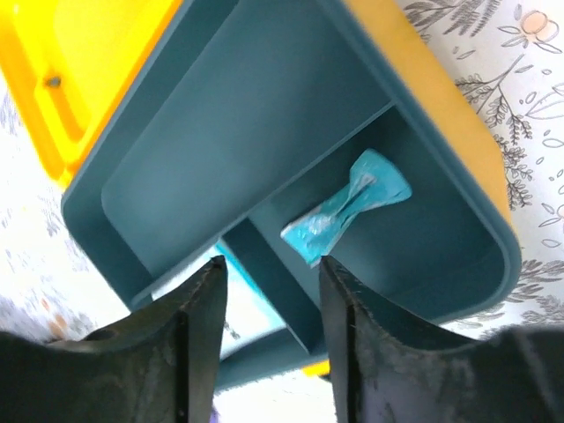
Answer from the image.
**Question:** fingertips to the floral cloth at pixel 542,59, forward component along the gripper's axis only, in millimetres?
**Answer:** 110 millimetres.

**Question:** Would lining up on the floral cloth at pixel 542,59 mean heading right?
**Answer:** Yep.

